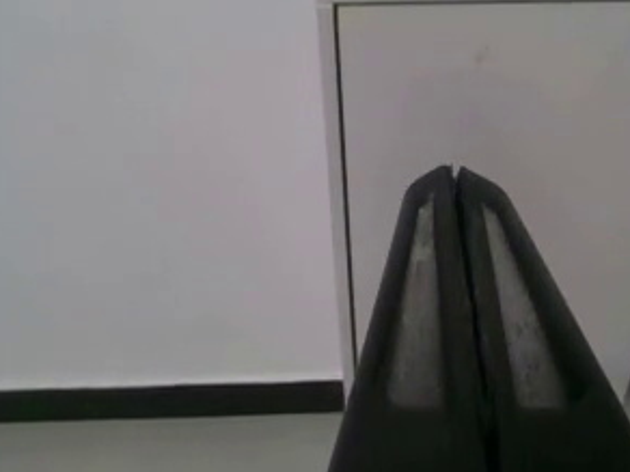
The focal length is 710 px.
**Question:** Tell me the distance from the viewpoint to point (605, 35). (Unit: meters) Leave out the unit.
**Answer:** 0.372

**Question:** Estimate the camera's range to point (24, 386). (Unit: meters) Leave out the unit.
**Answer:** 1.008

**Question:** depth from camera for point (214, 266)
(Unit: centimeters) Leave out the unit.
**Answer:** 85.3

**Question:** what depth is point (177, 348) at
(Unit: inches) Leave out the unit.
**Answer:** 37.5

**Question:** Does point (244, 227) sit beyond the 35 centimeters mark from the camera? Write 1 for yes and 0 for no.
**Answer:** 1

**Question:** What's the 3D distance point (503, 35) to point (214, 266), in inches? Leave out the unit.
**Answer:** 21.5

